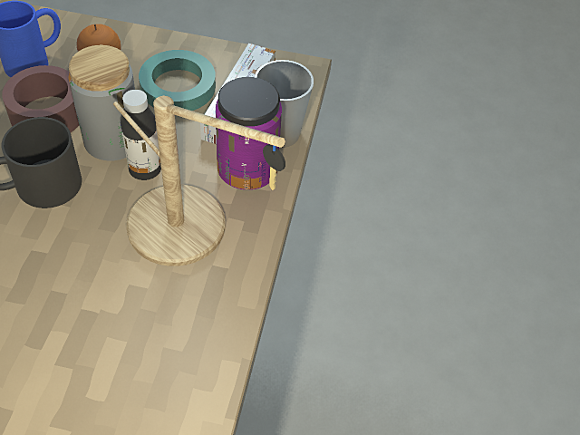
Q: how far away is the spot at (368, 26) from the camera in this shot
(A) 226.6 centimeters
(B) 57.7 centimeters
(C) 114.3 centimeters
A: (A)
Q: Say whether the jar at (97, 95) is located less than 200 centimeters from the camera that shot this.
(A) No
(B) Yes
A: (B)
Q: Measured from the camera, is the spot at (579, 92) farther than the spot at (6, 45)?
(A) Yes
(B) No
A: (A)
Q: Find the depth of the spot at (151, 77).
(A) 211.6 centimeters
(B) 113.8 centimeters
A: (B)
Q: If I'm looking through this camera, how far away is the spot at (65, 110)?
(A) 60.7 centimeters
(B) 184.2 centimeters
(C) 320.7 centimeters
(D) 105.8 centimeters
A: (D)
